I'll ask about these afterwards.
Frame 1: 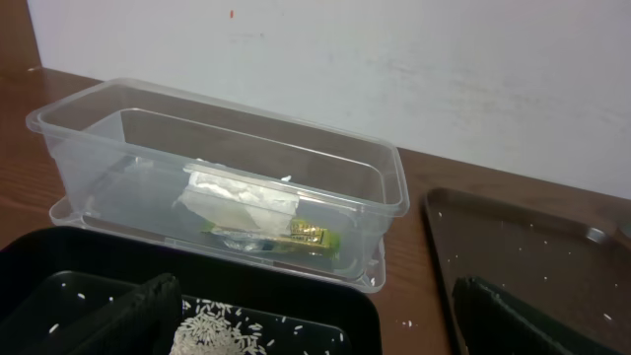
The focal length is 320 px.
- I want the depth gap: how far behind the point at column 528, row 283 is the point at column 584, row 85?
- 186 mm
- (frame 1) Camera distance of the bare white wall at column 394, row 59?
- 550 mm
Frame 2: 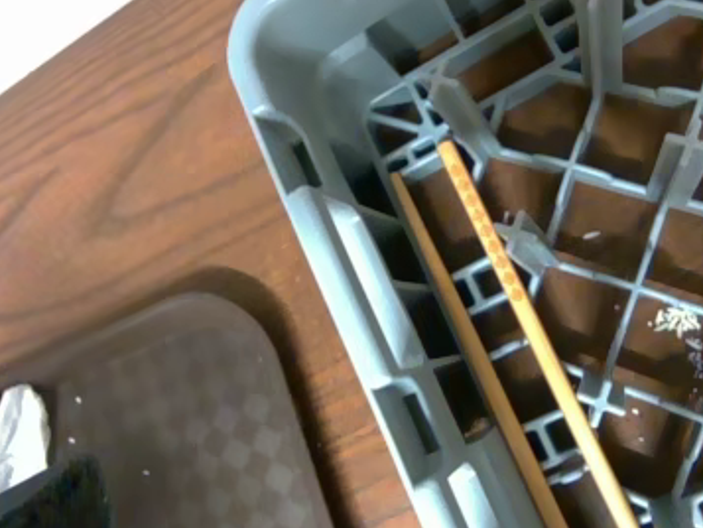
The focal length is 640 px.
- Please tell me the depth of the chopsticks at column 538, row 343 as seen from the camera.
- 240 mm
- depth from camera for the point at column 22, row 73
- 390 mm
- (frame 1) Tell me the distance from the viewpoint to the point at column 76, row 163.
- 272 mm
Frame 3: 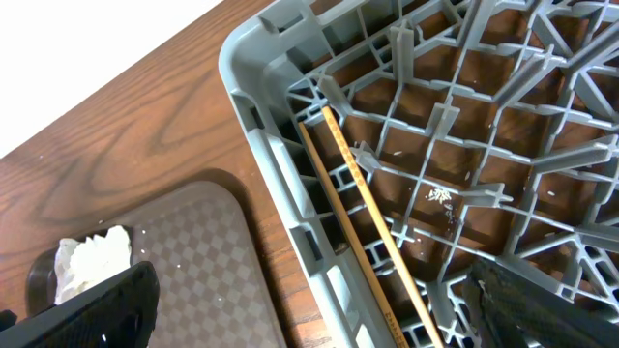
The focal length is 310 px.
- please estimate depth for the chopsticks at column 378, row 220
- 244 mm
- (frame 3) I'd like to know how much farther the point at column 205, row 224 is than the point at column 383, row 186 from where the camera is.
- 49 mm
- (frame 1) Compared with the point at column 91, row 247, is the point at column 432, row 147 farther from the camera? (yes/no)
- yes
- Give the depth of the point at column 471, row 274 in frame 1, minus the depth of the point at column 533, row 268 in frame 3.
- 144 mm
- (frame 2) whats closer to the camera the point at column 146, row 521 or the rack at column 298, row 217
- the rack at column 298, row 217
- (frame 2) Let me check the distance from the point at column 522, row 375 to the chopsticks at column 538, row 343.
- 20 mm
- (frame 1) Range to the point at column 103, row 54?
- 588 mm
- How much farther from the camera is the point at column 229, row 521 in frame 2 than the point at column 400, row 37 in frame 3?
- 128 mm
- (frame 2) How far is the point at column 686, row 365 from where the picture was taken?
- 237 mm
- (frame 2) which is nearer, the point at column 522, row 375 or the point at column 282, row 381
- the point at column 522, row 375
